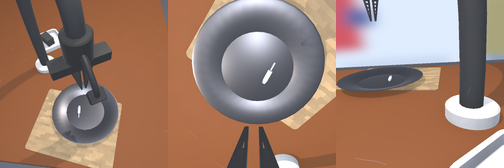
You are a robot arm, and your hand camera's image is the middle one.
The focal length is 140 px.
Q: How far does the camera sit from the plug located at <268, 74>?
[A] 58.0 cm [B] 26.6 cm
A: B
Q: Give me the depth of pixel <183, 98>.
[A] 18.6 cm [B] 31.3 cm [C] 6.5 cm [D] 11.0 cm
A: B
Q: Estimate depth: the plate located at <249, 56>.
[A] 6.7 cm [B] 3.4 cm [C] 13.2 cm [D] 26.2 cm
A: D
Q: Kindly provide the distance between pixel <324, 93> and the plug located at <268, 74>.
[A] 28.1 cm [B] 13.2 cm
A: B
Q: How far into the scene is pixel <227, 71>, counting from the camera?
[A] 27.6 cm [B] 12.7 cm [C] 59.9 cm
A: A
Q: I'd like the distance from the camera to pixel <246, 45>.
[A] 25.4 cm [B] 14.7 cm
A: A
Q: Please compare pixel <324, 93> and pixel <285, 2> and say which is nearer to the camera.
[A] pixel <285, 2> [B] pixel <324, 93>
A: A
